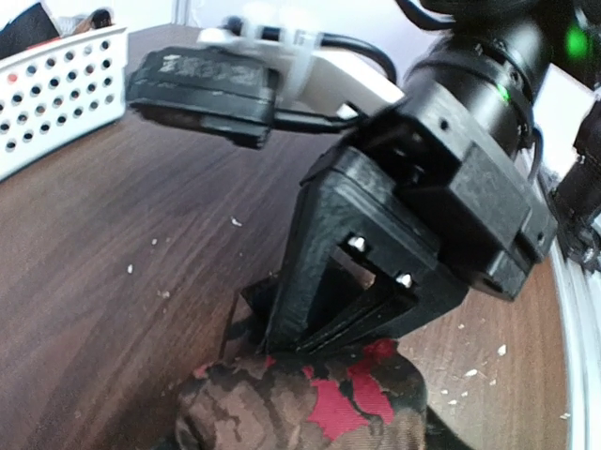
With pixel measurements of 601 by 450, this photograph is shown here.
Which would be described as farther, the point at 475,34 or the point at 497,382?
the point at 497,382

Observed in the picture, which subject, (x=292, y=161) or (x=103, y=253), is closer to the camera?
(x=103, y=253)

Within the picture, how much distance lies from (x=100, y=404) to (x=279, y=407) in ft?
0.283

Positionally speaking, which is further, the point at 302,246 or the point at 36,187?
the point at 36,187

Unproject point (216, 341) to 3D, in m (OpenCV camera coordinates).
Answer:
(-0.041, 0.048, 0.132)

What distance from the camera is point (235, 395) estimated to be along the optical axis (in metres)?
0.077

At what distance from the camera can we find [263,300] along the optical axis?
145mm

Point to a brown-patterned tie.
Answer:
[282, 404]

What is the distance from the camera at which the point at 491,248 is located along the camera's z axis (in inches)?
3.07

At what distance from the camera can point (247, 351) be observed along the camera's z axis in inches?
5.04

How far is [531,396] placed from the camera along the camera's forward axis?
139 millimetres

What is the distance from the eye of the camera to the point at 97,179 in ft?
0.594

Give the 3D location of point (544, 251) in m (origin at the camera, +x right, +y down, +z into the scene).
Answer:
(0.069, 0.005, 0.075)

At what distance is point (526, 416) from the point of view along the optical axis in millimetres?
129

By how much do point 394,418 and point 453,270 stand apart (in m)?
0.050

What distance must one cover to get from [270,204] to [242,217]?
2.2 cm

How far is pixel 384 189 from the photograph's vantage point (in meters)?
0.089

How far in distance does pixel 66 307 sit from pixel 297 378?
0.401ft
